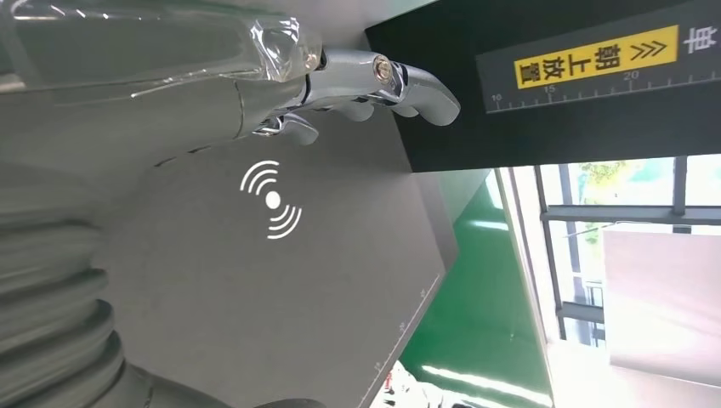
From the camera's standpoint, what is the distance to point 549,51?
0.691ft

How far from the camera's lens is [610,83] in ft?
0.663

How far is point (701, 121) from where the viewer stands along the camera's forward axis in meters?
0.188

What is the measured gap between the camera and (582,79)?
20.8 cm

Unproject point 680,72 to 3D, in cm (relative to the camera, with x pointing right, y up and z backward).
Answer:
(16.1, 6.5, -18.3)

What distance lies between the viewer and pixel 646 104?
198 millimetres

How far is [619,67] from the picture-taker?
19.6cm

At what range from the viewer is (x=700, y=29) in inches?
6.74

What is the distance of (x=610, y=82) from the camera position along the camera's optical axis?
0.662 ft

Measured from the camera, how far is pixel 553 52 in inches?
8.26
